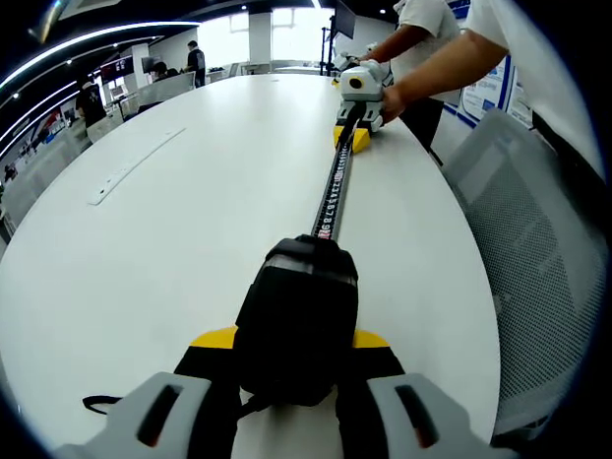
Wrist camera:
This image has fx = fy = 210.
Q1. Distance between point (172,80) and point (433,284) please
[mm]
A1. Approx. 2227 mm.

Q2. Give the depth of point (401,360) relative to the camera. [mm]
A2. Approx. 121 mm.

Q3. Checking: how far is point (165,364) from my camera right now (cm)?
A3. Approx. 10.2 cm.

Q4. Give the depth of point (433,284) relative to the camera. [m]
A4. Approx. 0.166 m.

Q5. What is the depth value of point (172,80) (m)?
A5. Approx. 1.236 m.

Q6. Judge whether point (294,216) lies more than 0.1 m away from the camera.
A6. Yes.

